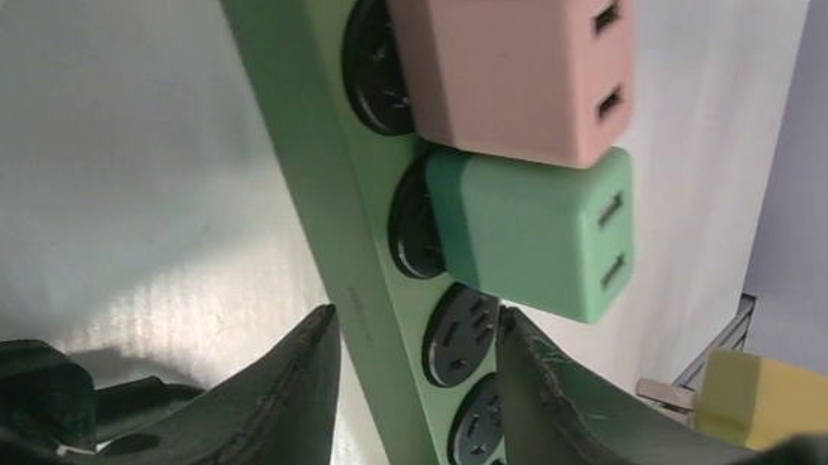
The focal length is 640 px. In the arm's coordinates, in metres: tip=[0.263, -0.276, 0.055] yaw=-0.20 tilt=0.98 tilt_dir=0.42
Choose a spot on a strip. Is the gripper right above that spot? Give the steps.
Strip: pixel (311, 106)
Where the gripper would land: (288, 268)
Offset right in the image ≈ -0.005 m (as if seen from straight overhead; perspective puts the point's pixel right of the landing spot)
Offset up in the image ≈ 0.047 m
Image right, in the arm's axes = (cos(yaw), sin(yaw)) = (cos(-0.20), sin(-0.20)) = (0.980, -0.199)
Image up, in the arm's axes = (-sin(yaw), cos(yaw)) = (0.199, 0.980)
Move = offset right × image right + offset up × image up = -0.005 × (0.980, -0.199) + 0.047 × (0.199, 0.980) = (0.004, 0.047) m
New position = tip + move = (0.263, -0.276) + (0.004, 0.047) = (0.267, -0.229) m
Distance to move = √(0.004² + 0.047²) = 0.047 m
Lined up (within 0.02 m)? 0.047 ≥ 0.02, so no
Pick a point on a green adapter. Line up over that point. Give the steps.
Green adapter: pixel (534, 233)
Where the gripper would land: (288, 268)
Offset right in the image ≈ 0.021 m
Offset up in the image ≈ 0.019 m
Image right, in the arm's axes = (cos(yaw), sin(yaw)) = (cos(-0.20), sin(-0.20)) = (0.980, -0.199)
Image up, in the arm's axes = (-sin(yaw), cos(yaw)) = (0.199, 0.980)
Move = offset right × image right + offset up × image up = 0.021 × (0.980, -0.199) + 0.019 × (0.199, 0.980) = (0.024, 0.014) m
New position = tip + move = (0.263, -0.276) + (0.024, 0.014) = (0.287, -0.262) m
Distance to move = √(0.024² + 0.014²) = 0.028 m
Lined up before the move (within 0.02 m)? 0.028 ≥ 0.02, so no
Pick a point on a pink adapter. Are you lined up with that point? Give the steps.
Pink adapter: pixel (519, 46)
Where the gripper would land: (288, 268)
Offset right in the image ≈ 0.008 m
Offset up in the image ≈ 0.061 m
Image right, in the arm's axes = (cos(yaw), sin(yaw)) = (cos(-0.20), sin(-0.20)) = (0.980, -0.199)
Image up, in the arm's axes = (-sin(yaw), cos(yaw)) = (0.199, 0.980)
Move = offset right × image right + offset up × image up = 0.008 × (0.980, -0.199) + 0.061 × (0.199, 0.980) = (0.020, 0.058) m
New position = tip + move = (0.263, -0.276) + (0.020, 0.058) = (0.283, -0.218) m
Distance to move = √(0.020² + 0.058²) = 0.061 m
Lined up (within 0.02 m)? 0.061 ≥ 0.02, so no
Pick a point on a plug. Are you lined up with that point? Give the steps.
Plug: pixel (788, 404)
Where the gripper would land: (288, 268)
Offset right in the image ≈ 0.059 m
Offset up in the image ≈ -0.026 m
Image right, in the arm's axes = (cos(yaw), sin(yaw)) = (cos(-0.20), sin(-0.20)) = (0.980, -0.199)
Image up, in the arm's axes = (-sin(yaw), cos(yaw)) = (0.199, 0.980)
Move = offset right × image right + offset up × image up = 0.059 × (0.980, -0.199) + (-0.026) × (0.199, 0.980) = (0.053, -0.037) m
New position = tip + move = (0.263, -0.276) + (0.053, -0.037) = (0.316, -0.313) m
Distance to move = √(0.053² + (-0.037)²) = 0.065 m
Lined up (within 0.02 m)? 0.065 ≥ 0.02, so no
